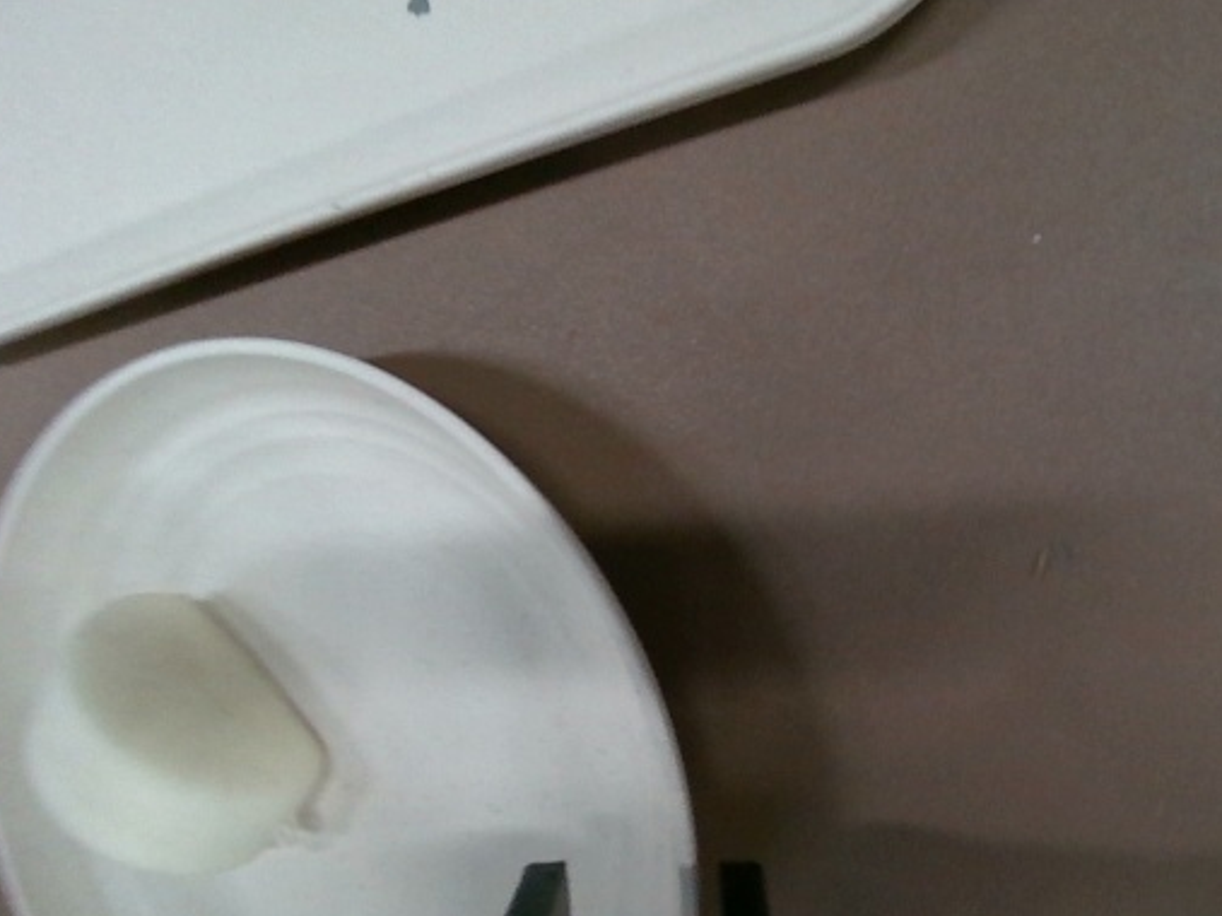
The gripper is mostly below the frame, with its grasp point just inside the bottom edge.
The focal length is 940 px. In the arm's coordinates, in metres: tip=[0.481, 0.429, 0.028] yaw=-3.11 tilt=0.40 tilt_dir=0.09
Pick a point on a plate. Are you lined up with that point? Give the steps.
Plate: pixel (271, 480)
Going straight down, the gripper lands at: (672, 881)
Gap right in the image ≈ -0.101 m
Gap up in the image ≈ 0.074 m
Image right, in the arm's axes = (cos(yaw), sin(yaw)) = (cos(-3.11), sin(-3.11)) = (-1.000, -0.032)
Image up, in the arm's axes = (-sin(yaw), cos(yaw)) = (0.032, -1.000)
Move = gap right × image right + gap up × image up = -0.101 × (-1.000, -0.032) + 0.074 × (0.032, -1.000) = (0.103, -0.071) m
New position = tip + move = (0.481, 0.429) + (0.103, -0.071) = (0.584, 0.358) m
Length of the move = √(0.103² + (-0.071)²) = 0.125 m
Lined up (within 0.02 m)? 0.125 ≥ 0.02, so no
